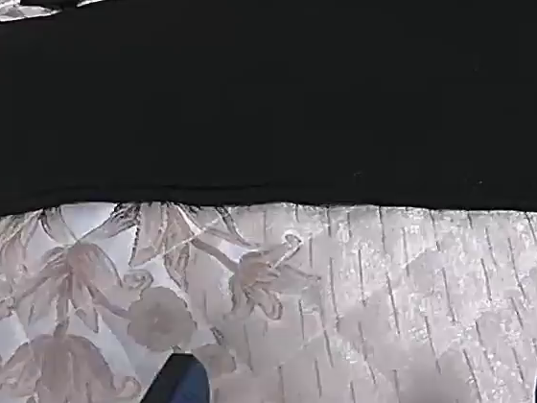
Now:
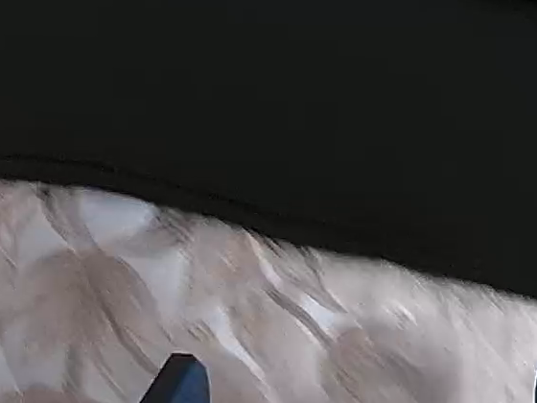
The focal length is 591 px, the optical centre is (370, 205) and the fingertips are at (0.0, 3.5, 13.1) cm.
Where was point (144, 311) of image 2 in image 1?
[119, 275]
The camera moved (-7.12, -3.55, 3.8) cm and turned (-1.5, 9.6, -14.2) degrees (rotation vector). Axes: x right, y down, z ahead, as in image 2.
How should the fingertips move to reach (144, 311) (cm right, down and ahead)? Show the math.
Match in image 1: (119, 275)
Lens distortion: too large to triangulate
Estimated depth ≈ 14.2 cm
Right of the camera ≈ -5.8 cm
Down from the camera ≈ 2.7 cm
Offset = (right, down, depth) − fingertips = (-5.8, 2.7, 14.2) − (0.0, 3.5, 13.1) = (-5.8, -0.8, 1.1) cm
Would the fingertips close on that exact spot? no
